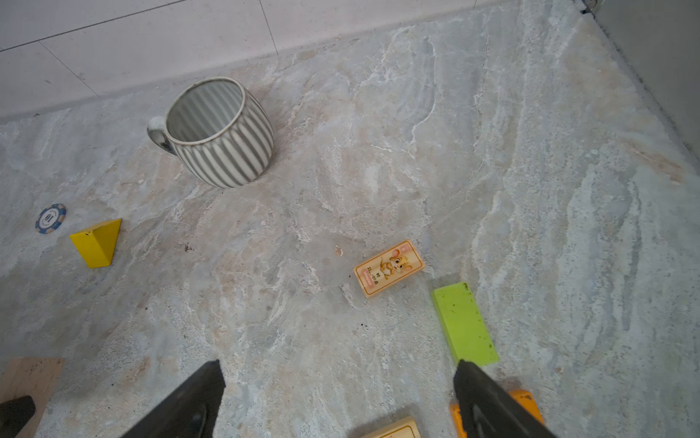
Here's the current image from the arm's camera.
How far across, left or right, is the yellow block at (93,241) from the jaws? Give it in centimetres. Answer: 27.3 cm to the left
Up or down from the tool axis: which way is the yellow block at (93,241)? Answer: down
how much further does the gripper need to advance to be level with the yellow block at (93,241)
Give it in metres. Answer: 0.188 m
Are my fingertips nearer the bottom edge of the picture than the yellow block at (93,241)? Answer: yes
